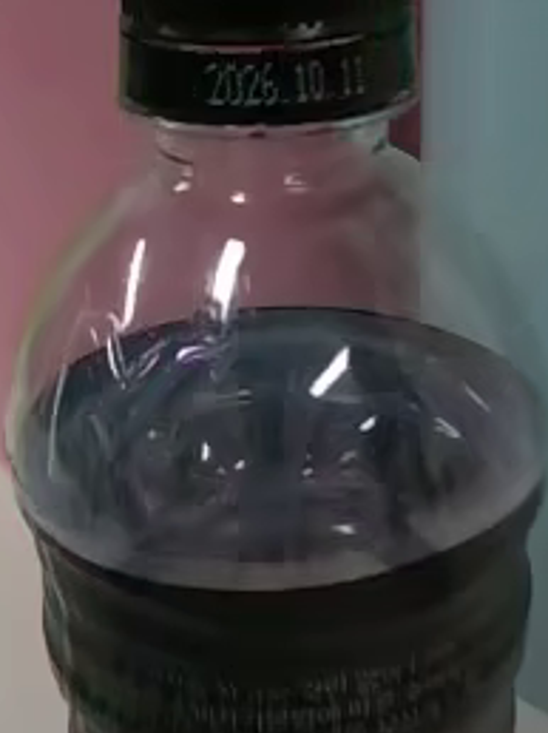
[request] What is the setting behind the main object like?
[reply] It is a plain, blurry backdrop, pinkish on the left and blue-green on the right.
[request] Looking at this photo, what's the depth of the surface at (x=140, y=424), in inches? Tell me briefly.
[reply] Close to 4.8 in.
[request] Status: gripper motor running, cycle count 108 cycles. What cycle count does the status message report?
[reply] 108 cycles
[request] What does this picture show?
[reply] It shows a close-up of the upper part of a clear plastic bottle with a dark cap and a dark lower section.
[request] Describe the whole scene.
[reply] A clear plastic bottle with a dark cap fills most of the view, with a date printed on the cap's band and shiny reflections on its shoulder. Its lower part is dark, with faint, blurry print on it. Behind it, the background is pinkish on the left and blue-green on the right.
